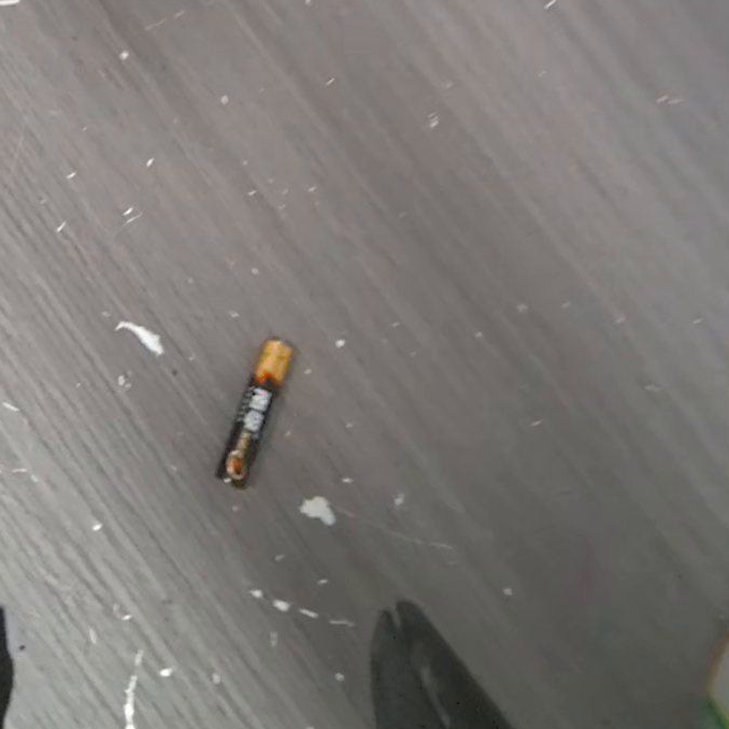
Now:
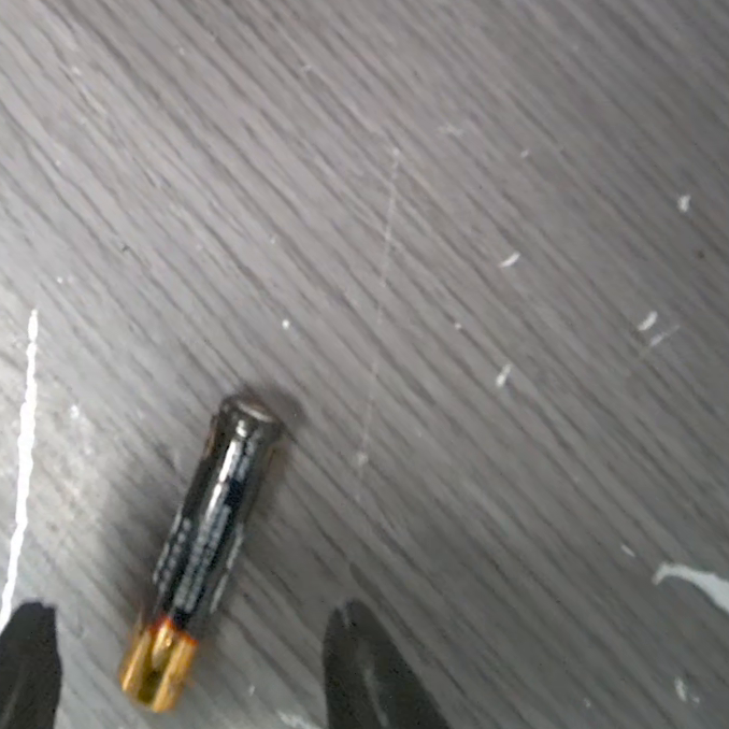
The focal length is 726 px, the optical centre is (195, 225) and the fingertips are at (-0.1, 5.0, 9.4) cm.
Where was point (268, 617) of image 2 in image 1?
out of view
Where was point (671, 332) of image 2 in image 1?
[137, 217]
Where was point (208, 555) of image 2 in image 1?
out of view
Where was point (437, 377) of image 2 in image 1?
[29, 224]
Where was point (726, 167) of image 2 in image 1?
[168, 150]
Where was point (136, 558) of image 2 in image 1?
out of view
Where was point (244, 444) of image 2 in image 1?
out of view
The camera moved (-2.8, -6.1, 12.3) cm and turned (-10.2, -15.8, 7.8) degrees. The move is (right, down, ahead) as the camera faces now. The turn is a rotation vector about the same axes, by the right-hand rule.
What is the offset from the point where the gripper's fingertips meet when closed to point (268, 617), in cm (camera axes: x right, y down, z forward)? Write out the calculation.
Match in image 1: out of view, so can't triangulate
Depth ≈ 11.3 cm
Right of the camera ≈ 1.2 cm
Down from the camera ≈ 5.7 cm
From the fingertips = (right, down, depth) − fingertips = (1.2, 5.7, 11.3) − (-0.1, 5.0, 9.4) = (1.3, 0.7, 1.9) cm
Would the fingertips close on that exact spot? maybe
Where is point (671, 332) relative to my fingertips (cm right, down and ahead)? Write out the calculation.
Match in image 1: (137, 217)
Lens distortion: small
Corrected for the turn = (137, 217) rotated by (10.2, 15.8, -7.8) degrees = (330, 79)
Shift in x = 330 − 671 = -341 px
Pixels from centre = 330 − 195 = 135 px
Depth = (focal length × move right − pixels from centre × move ahead) ÷ shift = (726 × (-2.8) − 135 × 12.3) ÷ (-341) = (-2032.8 − 1660.5) ÷ (-341) = -3693.3 ÷ (-341) = 10.8 cm
Right of the camera = (x − centre x) × depth ÷ focal length = (671 − 195) × 10.8 ÷ 726 = 7.1 cm
Down from the camera = (y − centre y) × depth ÷ focal length = (332 − 225) × 10.8 ÷ 726 = 1.6 cm
From the fingertips = (right, down, depth) − fingertips = (7.1, 1.6, 10.8) − (-0.1, 5.0, 9.4) = (7.2, -3.4, 1.4) cm
Would the fingertips close on that exact spot? no
